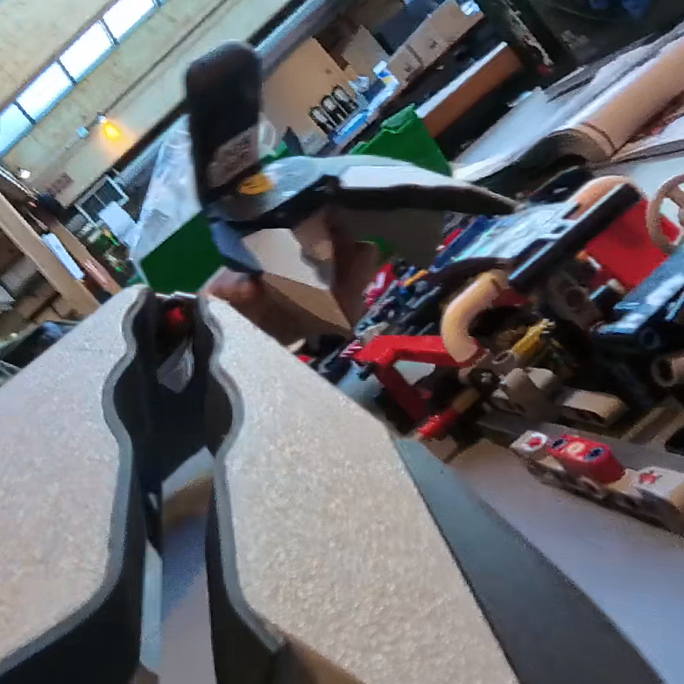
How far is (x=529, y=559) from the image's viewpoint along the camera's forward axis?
85mm

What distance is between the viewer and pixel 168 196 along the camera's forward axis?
997 millimetres

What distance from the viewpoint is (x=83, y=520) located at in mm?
76

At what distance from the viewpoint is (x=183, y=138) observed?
103.2 cm

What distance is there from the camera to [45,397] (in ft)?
0.310

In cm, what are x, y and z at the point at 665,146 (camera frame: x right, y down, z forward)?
(16.5, -10.6, 45.1)

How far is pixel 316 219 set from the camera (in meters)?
0.439

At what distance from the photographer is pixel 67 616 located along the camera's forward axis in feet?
0.212

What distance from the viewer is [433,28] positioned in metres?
3.476

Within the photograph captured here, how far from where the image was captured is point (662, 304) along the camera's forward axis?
18.1 cm
